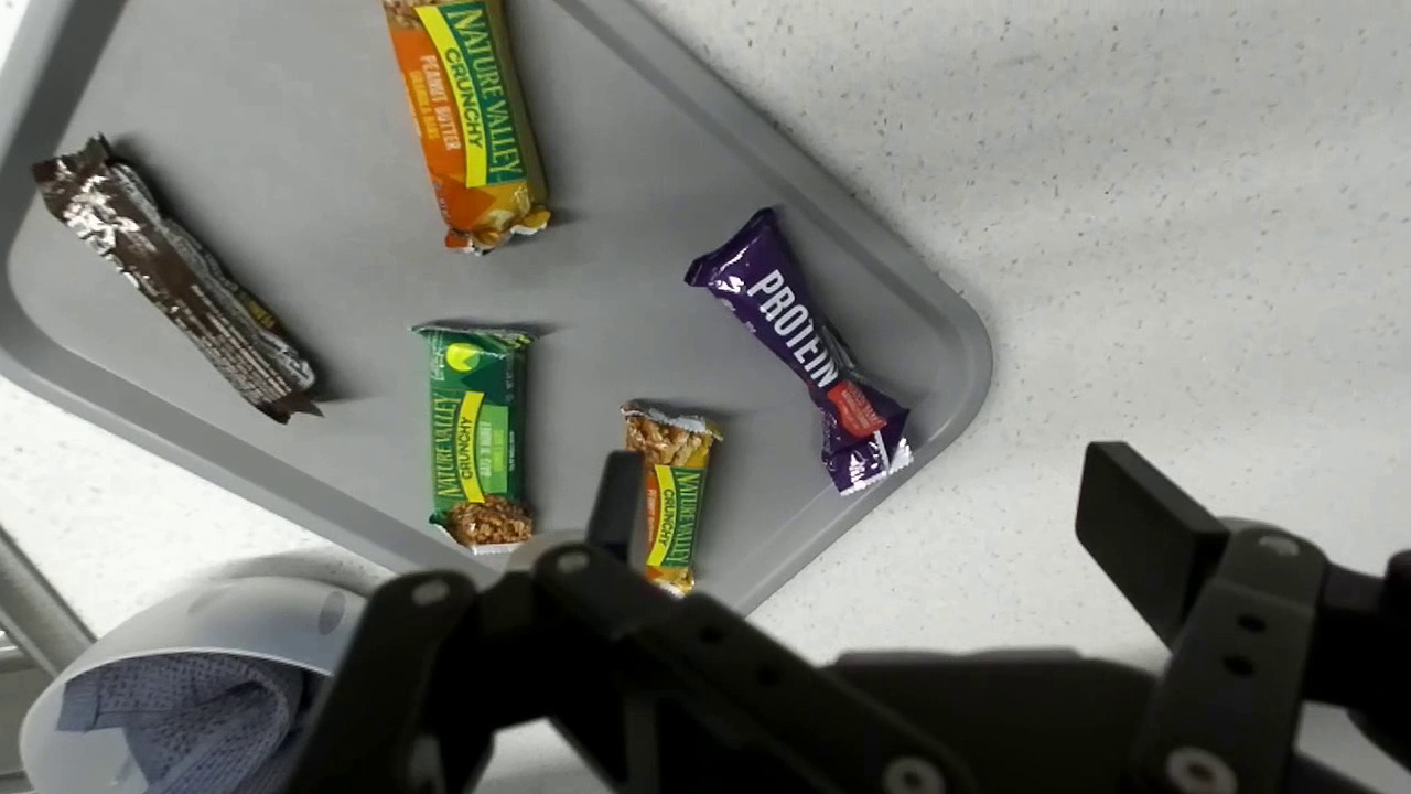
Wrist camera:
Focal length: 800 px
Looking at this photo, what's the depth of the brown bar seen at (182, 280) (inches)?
Somewhere near 13.0 in.
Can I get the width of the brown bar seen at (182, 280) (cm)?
3.1 cm or so.
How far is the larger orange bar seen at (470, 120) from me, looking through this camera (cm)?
I'd estimate 30.5 cm.
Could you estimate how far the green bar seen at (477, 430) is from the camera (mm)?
That's 383 mm.
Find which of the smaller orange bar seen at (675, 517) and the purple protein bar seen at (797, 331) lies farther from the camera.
The smaller orange bar lies farther out.
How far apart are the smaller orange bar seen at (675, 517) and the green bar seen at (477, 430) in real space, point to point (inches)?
It's about 4.3 in.
